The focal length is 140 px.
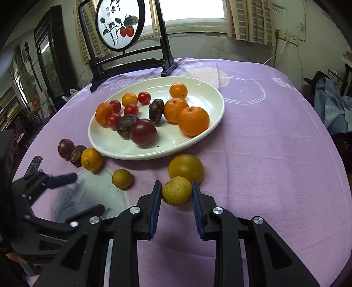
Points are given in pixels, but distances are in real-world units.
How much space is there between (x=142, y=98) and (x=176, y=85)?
77 mm

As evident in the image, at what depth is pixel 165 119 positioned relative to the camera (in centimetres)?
23.6

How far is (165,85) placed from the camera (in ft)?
1.007

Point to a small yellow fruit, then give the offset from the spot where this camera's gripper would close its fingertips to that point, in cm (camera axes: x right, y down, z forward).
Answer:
[177, 193], offset (-0.1, -0.2, -2.4)

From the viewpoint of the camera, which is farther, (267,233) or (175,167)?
(175,167)

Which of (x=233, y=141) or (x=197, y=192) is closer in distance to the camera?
(x=197, y=192)

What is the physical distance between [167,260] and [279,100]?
0.366 meters

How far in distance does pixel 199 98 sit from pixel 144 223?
0.831 ft

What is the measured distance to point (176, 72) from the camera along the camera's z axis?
41.0cm

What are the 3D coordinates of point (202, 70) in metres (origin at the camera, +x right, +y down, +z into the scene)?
(0.081, -0.252, 0.370)

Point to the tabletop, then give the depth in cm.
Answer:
[275,154], 15.9 cm

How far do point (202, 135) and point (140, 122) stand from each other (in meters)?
0.086

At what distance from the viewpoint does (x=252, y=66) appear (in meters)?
0.378

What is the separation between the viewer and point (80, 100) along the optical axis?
1.372ft

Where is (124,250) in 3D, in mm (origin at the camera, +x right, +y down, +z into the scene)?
(-23, 44, 45)

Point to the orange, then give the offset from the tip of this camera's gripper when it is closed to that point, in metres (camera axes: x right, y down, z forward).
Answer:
[185,168], offset (0.008, -0.018, 0.011)

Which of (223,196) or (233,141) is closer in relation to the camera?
(223,196)

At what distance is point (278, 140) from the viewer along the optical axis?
17.2cm

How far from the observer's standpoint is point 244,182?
146 millimetres

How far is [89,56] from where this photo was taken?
2.429ft
